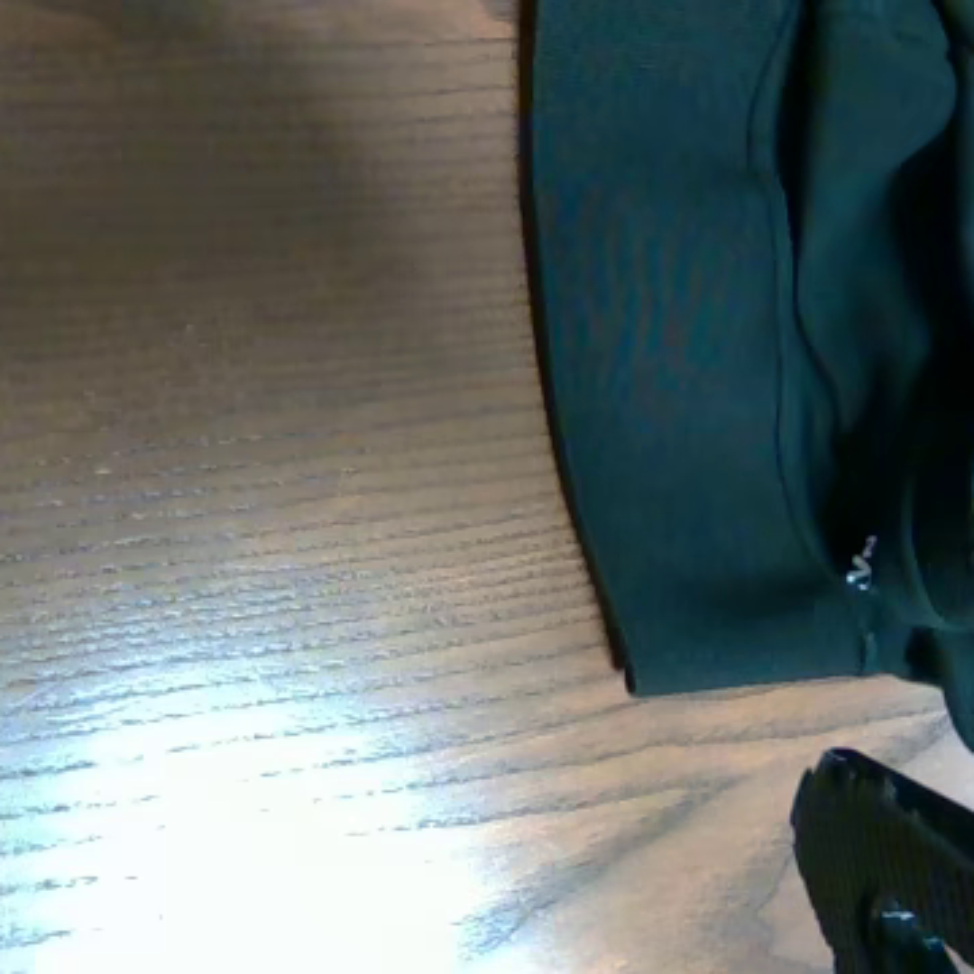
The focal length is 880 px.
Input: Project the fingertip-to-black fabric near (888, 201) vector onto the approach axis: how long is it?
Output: 15.0 cm.
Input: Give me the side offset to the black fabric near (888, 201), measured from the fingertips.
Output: 12.2 cm to the right.
